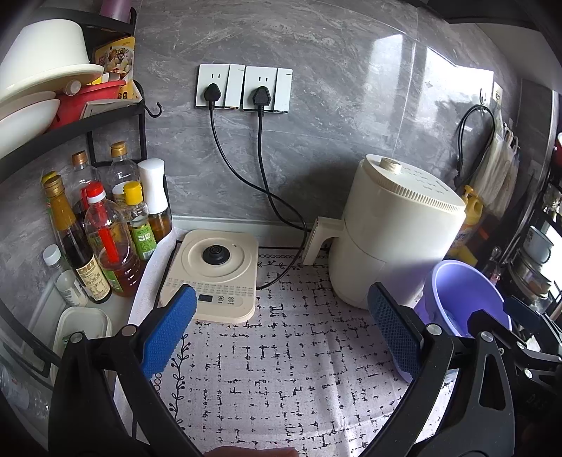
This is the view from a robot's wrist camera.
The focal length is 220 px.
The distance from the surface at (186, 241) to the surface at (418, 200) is 45.0 cm.
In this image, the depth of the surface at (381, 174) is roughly 28.4 cm.
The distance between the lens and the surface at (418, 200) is 25.1 cm.
